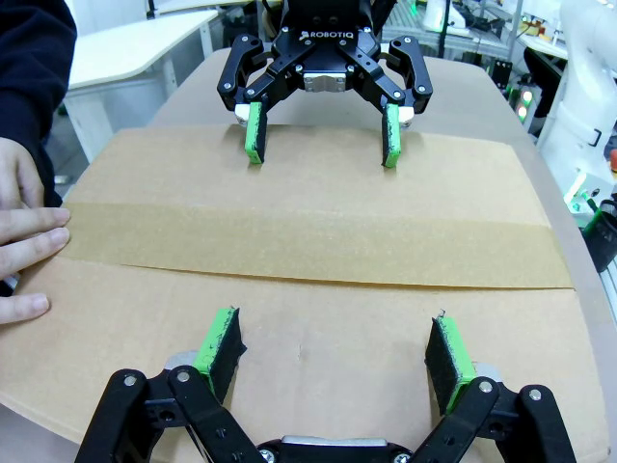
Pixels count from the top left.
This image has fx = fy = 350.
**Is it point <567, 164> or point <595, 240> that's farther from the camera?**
point <567, 164>

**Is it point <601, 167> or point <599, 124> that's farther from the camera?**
point <601, 167>

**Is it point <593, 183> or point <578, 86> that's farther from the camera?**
point <593, 183>

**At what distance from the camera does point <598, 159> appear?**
approximately 502 mm

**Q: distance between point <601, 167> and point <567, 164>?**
approximately 86 mm

